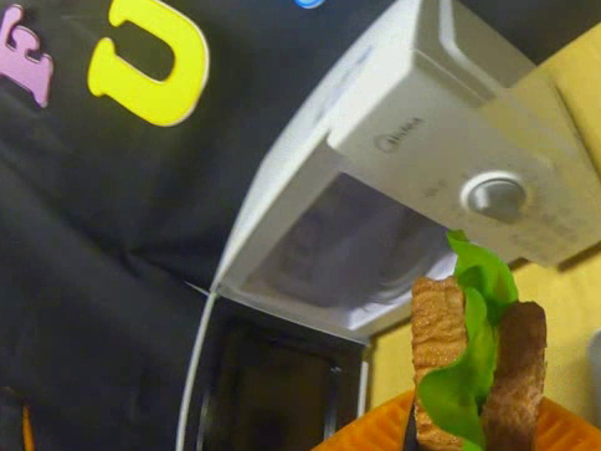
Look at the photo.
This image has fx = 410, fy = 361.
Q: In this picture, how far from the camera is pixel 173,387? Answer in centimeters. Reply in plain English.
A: Pixel 173,387 sits 102.2 cm from the camera.
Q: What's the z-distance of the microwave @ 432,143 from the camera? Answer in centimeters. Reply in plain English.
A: The depth at the microwave @ 432,143 is 22.8 cm.
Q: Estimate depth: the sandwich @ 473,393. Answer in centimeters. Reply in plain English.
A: From the look of it, the sandwich @ 473,393 is 9.2 cm from the camera.
